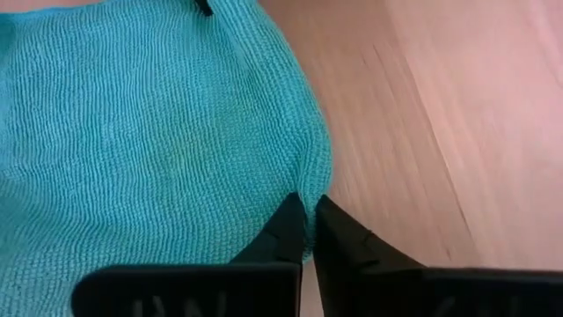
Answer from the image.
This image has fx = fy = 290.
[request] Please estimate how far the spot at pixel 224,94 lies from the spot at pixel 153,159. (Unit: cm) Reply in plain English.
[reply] The spot at pixel 224,94 and the spot at pixel 153,159 are 4.2 cm apart.
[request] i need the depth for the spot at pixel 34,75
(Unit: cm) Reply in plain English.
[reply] The spot at pixel 34,75 appears at a camera distance of 13.4 cm.
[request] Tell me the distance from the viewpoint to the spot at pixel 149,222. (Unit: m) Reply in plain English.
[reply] The z-distance from the camera to the spot at pixel 149,222 is 0.117 m.
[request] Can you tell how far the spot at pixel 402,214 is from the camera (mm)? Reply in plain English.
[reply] The camera is separated from the spot at pixel 402,214 by 103 mm.
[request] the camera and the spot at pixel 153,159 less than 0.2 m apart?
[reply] yep
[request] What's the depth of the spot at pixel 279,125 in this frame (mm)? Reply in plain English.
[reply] In this image, the depth of the spot at pixel 279,125 is roughly 116 mm.
